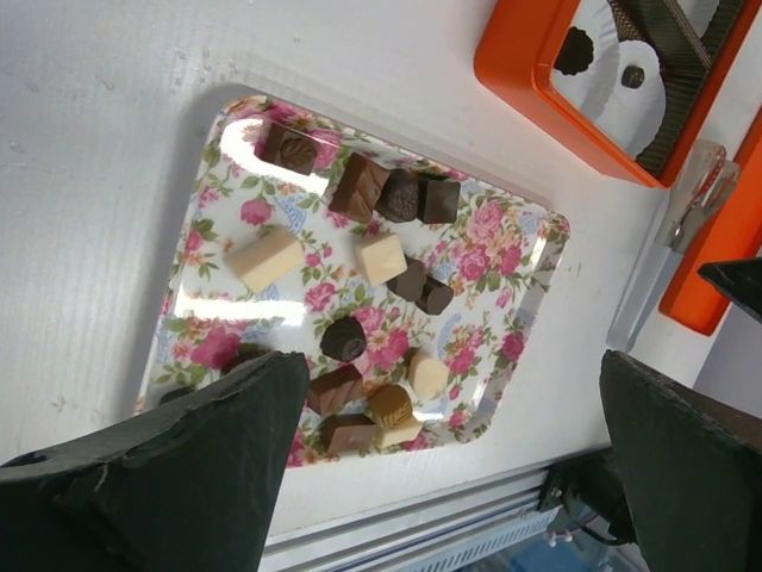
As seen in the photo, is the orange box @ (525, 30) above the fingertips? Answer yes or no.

Yes.

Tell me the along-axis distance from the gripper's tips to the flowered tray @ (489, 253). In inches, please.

7.7 in.

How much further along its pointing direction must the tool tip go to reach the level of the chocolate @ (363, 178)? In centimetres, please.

14.8 cm.

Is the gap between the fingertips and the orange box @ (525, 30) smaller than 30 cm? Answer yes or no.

Yes.

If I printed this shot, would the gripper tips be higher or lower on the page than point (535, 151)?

Lower.

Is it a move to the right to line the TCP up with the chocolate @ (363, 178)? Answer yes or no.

No.

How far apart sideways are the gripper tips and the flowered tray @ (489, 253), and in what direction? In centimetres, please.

2.8 cm to the right.

